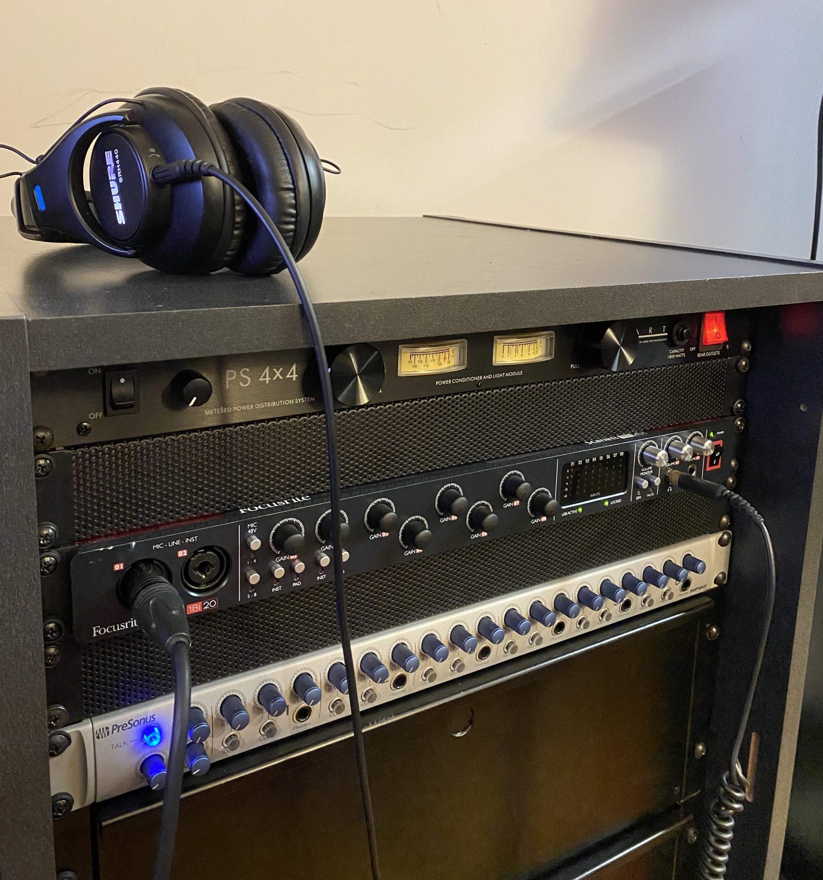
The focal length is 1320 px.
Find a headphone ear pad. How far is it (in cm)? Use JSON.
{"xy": [274, 181], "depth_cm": 73.7}
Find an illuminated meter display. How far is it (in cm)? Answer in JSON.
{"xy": [432, 358], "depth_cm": 82.9}
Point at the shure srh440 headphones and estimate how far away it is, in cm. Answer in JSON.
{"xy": [190, 204], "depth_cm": 72.1}
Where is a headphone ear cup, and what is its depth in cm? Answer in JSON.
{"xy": [197, 201], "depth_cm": 71.8}
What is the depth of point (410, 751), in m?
0.896
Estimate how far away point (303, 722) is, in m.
0.840
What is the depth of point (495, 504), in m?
0.877
